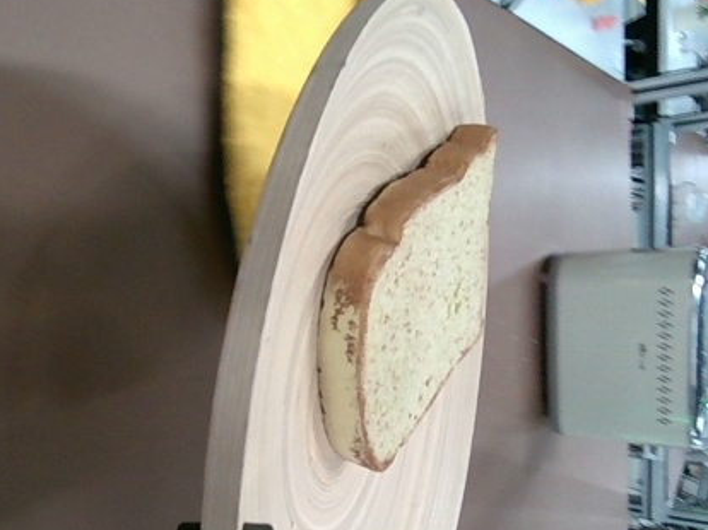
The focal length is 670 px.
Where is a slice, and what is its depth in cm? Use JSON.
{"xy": [404, 291], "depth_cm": 24.3}
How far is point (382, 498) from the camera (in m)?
0.30
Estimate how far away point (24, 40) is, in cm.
27.1
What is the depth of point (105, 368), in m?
0.31
